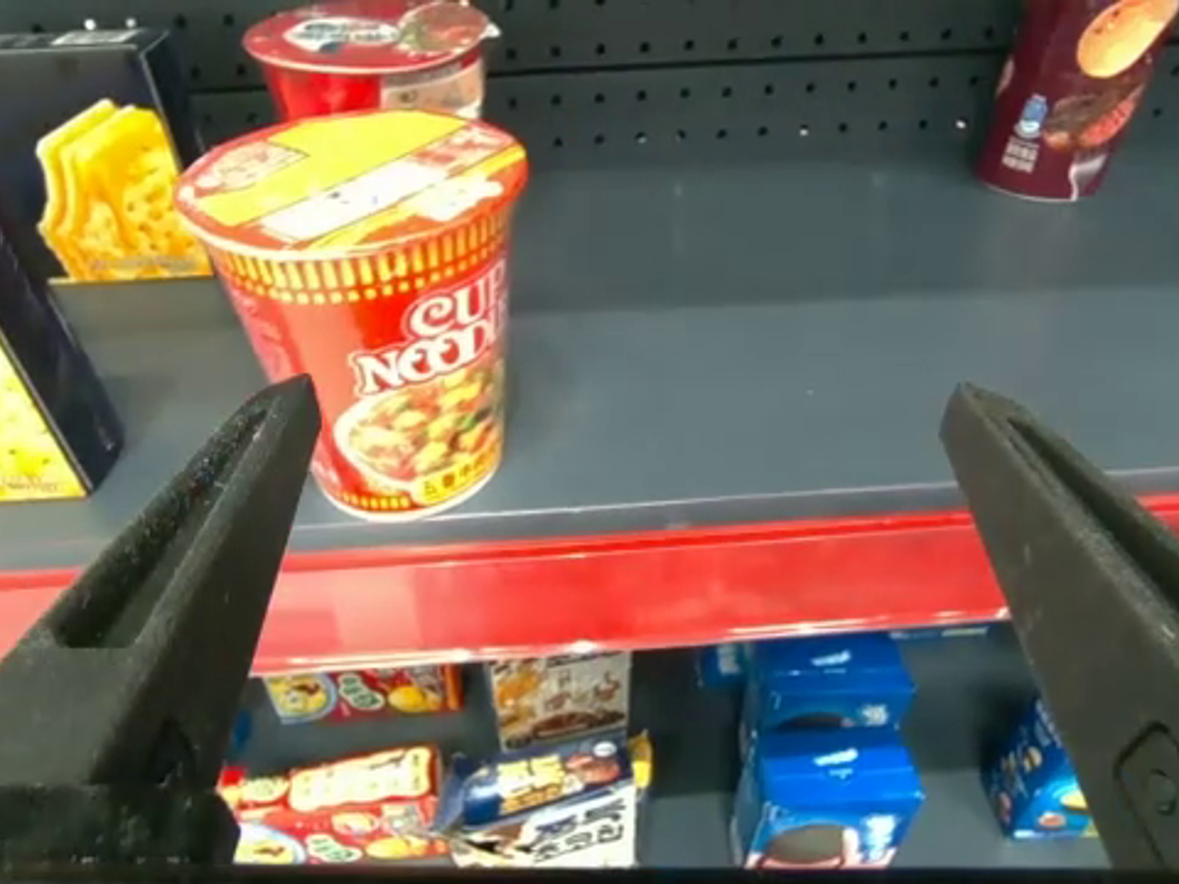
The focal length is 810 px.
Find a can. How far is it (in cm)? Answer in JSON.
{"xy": [347, 209], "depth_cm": 21.4}
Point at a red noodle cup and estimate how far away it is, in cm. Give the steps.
Location: (352, 52)
Endpoints: (256, 60), (482, 57)
Apparent size = sqrt((482 - 256)^2 + (60 - 57)^2) = 226 px
Actual size ≈ 9.0 cm
Distance from the camera = focal length * actual size / apparent size = 810 * 9.0 / 226 = 32.3 cm
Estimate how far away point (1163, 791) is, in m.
0.075
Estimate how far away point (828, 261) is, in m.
0.386
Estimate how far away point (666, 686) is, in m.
0.656
